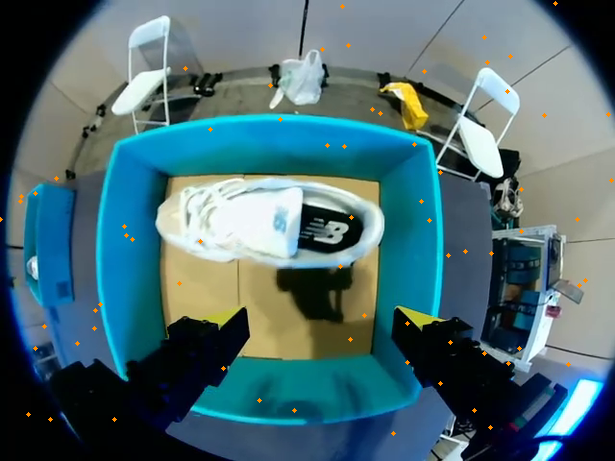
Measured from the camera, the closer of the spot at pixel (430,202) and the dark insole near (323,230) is the spot at pixel (430,202).
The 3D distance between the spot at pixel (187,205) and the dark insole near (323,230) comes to 6.4 inches.
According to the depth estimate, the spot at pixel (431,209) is 7.1 inches from the camera.
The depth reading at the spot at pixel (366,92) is 47.3 inches.
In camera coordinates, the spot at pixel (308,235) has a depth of 9.8 inches.
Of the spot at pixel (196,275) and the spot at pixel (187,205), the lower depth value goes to the spot at pixel (187,205).
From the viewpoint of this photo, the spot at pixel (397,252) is 9.8 inches away.
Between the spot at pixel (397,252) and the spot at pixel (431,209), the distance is 3.3 inches.
